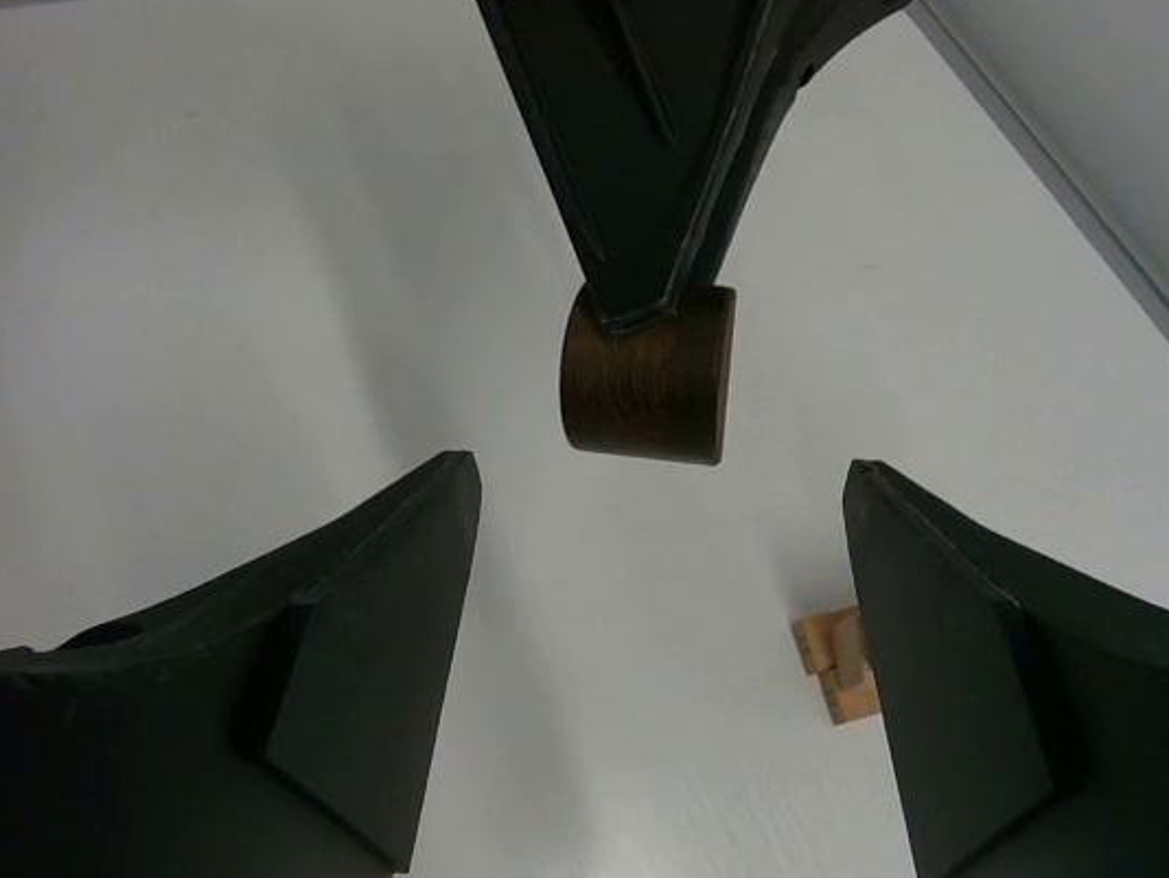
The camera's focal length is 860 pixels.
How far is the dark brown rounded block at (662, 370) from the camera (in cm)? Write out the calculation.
Physical span ≈ 3.1 cm
Edge pixels: (561, 361), (727, 377)
Span in pixels = √((727 − 561)² + (377 − 361)²) = 167 px
Distance = focal length × physical span ÷ span in pixels = 860 × 3.1 ÷ 167 = 16.0 cm
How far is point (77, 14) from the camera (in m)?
0.513
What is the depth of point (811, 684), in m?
0.406
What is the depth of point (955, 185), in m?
0.599
